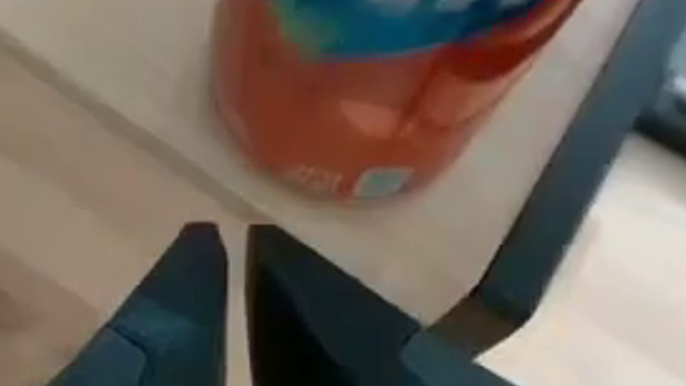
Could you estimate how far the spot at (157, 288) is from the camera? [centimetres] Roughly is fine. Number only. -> 8
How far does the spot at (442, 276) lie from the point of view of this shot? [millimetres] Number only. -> 194
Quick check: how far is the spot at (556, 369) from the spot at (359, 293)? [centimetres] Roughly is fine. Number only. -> 28
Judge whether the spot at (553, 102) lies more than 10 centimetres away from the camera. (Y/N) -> Y
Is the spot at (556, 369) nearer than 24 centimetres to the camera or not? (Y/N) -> N
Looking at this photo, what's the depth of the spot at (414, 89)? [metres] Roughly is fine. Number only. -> 0.15
